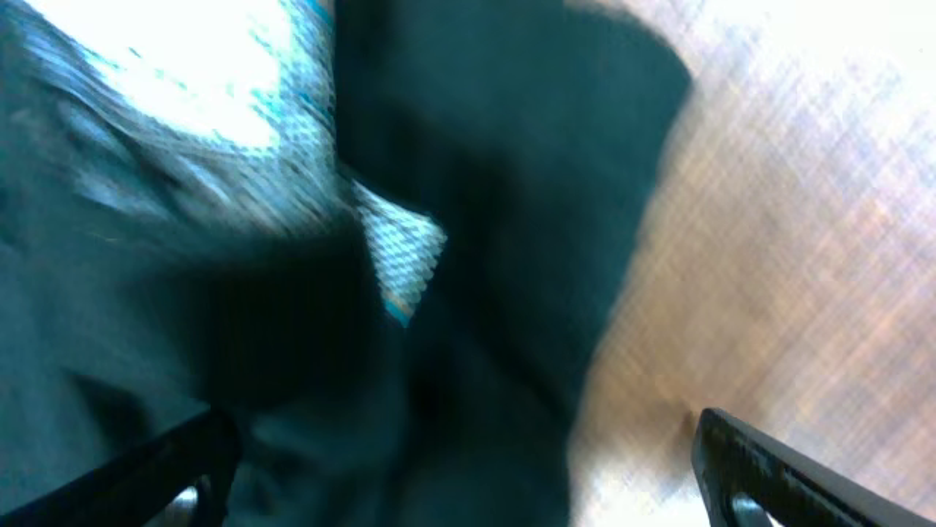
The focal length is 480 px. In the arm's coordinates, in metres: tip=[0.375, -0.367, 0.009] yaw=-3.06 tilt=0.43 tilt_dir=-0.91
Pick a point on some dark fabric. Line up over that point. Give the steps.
Dark fabric: pixel (512, 95)
Where the gripper would land: (480, 405)
Gap right in the picture ≈ 0.007 m
Gap up in the picture ≈ 0.069 m
Picture right, in the arm's axes = (cos(yaw), sin(yaw)) = (cos(-3.06), sin(-3.06)) = (-0.997, -0.082)
Picture up, in the arm's axes = (-sin(yaw), cos(yaw)) = (0.082, -0.997)
Move = gap right · picture right + gap up · picture up = 0.007 · (-0.997, -0.082) + 0.069 · (0.082, -0.997) = (-0.001, -0.069) m
New position = tip + move = (0.375, -0.367) + (-0.001, -0.069) = (0.374, -0.436) m
Distance to move = √((-0.001)² + (-0.069)²) = 0.069 m
Lined up already (within 0.02 m)? 0.069 ≥ 0.02, so no
